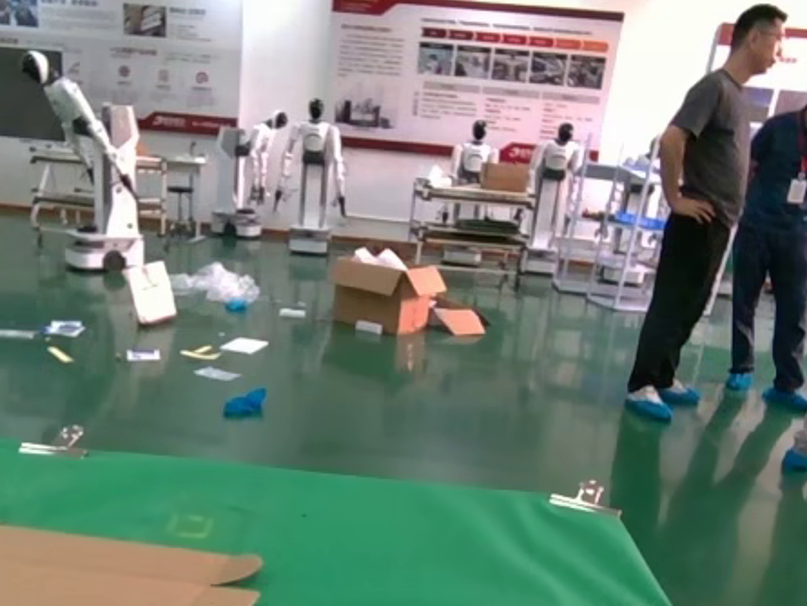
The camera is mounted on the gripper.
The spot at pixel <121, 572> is 0 millimeters above the table.
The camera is 333 millimeters above the table.
